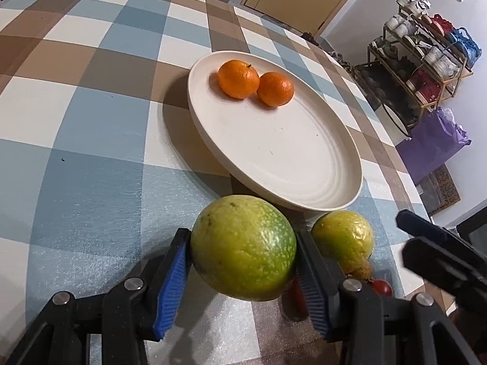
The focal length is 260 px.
Can you tell whether the shoe rack seen at column 448, row 85 is farther from the camera or closer to it than the white plate seen at column 294, row 154?
Farther
If the shoe rack seen at column 448, row 85 were pushed to the green speckled fruit seen at column 242, row 242, would it move closer to the viewer or farther from the viewer?
Closer
For grasp planning: is the width of the green speckled fruit seen at column 242, row 242 less than 60 millimeters? Return a boolean.
True
From the camera's view, to reach the shoe rack seen at column 448, row 85, which way must the green speckled fruit seen at column 242, row 242 travel horizontally?
Right
So in this shot, is the white plate seen at column 294, row 154 right or left of the shoe rack seen at column 448, row 85?
Left
If the robot picked up the shoe rack seen at column 448, row 85 and carried it over to the white plate seen at column 294, row 154, would it move up or down in the image?
Down
Which vertical direction in the frame gets the shoe rack seen at column 448, row 85 over to the green speckled fruit seen at column 242, row 242?
Down
